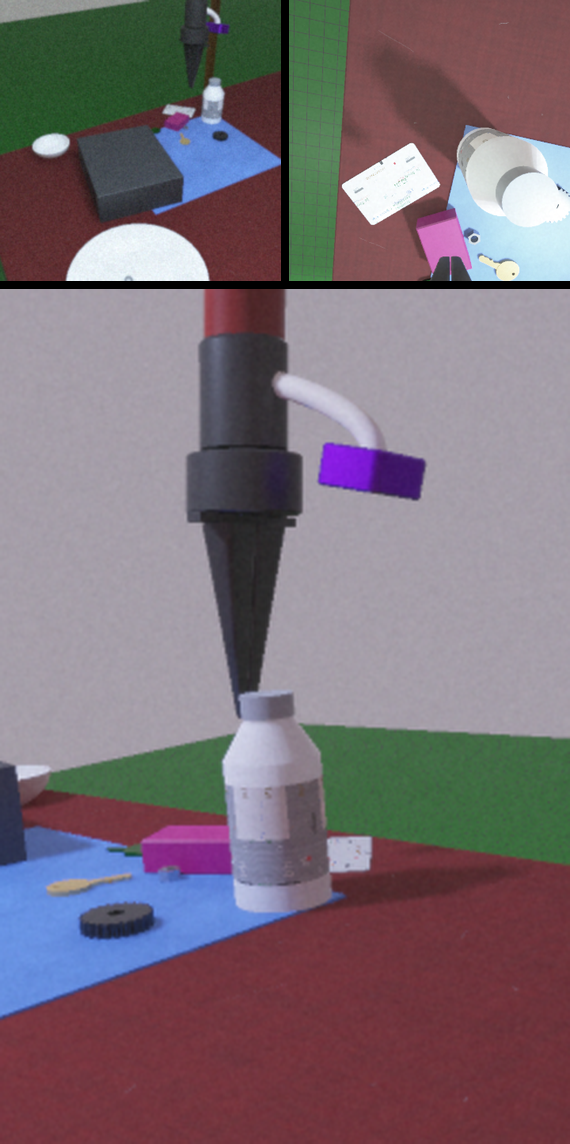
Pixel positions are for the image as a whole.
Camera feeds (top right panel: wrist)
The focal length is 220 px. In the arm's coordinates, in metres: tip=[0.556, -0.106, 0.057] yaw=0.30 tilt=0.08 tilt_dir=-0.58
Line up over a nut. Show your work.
Nut: at (476, 239)
Going straight down, the gripper lands at: (444, 198)
Offset right in the picture ≈ 0.036 m
Offset up in the picture ≈ -0.048 m
Picture right, in the arm's axes = (cos(yaw), sin(yaw)) = (cos(0.30), sin(0.30)) = (0.955, 0.296)
Picture up, in the arm's axes = (-sin(yaw), cos(yaw)) = (-0.296, 0.955)
Move = offset right × picture right + offset up × picture up = 0.036 × (0.955, 0.296) + (-0.048) × (-0.296, 0.955) = (0.049, -0.035) m
Goal = tip + move = (0.556, -0.106) + (0.049, -0.035) = (0.605, -0.141) m
Length of the move = √(0.049² + (-0.035)²) = 0.060 m
Lined up before the move (within 0.02 m)? 0.060 ≥ 0.02, so no
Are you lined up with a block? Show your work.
Block: at (442, 238)
Going straight down, the gripper lands at: (444, 198)
Offset right in the picture ≈ -0.002 m
Offset up in the picture ≈ -0.033 m
Picture right, in the arm's axes = (cos(yaw), sin(yaw)) = (cos(0.30), sin(0.30)) = (0.955, 0.296)
Picture up, in the arm's axes = (-sin(yaw), cos(yaw)) = (-0.296, 0.955)
Move = offset right × picture right + offset up × picture up = -0.002 × (0.955, 0.296) + (-0.033) × (-0.296, 0.955) = (0.008, -0.032) m
Goal = tip + move = (0.556, -0.106) + (0.008, -0.032) = (0.564, -0.138) m
Length of the move = √(0.008² + (-0.032)²) = 0.033 m
Lined up (within 0.02 m)? 0.033 ≥ 0.02, so no
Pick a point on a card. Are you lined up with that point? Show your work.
Card: at (391, 183)
Going straight down, the gripper lands at: (444, 198)
Offset right in the picture ≈ -0.054 m
Offset up in the picture ≈ 0.017 m
Picture right, in the arm's axes = (cos(yaw), sin(yaw)) = (cos(0.30), sin(0.30)) = (0.955, 0.296)
Picture up, in the arm's axes = (-sin(yaw), cos(yaw)) = (-0.296, 0.955)
Move = offset right × picture right + offset up × picture up = -0.054 × (0.955, 0.296) + 0.017 × (-0.296, 0.955) = (-0.057, 0.000) m
Goal = tip + move = (0.556, -0.106) + (-0.057, 0.000) = (0.499, -0.106) m
Length of the move = √((-0.057)² + 0.000²) = 0.057 m
Lined up (within 0.02 m)? 0.057 ≥ 0.02, so no
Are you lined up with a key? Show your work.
Key: at (502, 267)
Going straight down, the gripper lands at: (444, 198)
Offset right in the picture ≈ 0.068 m
Offset up in the picture ≈ -0.086 m
Picture right, in the arm's axes = (cos(yaw), sin(yaw)) = (cos(0.30), sin(0.30)) = (0.955, 0.296)
Picture up, in the arm's axes = (-sin(yaw), cos(yaw)) = (-0.296, 0.955)
Move = offset right × picture right + offset up × picture up = 0.068 × (0.955, 0.296) + (-0.086) × (-0.296, 0.955) = (0.090, -0.062) m
Goal = tip + move = (0.556, -0.106) + (0.090, -0.062) = (0.646, -0.168) m
Length of the move = √(0.090² + (-0.062)²) = 0.109 m
Lined up (within 0.02 m)? 0.109 ≥ 0.02, so no
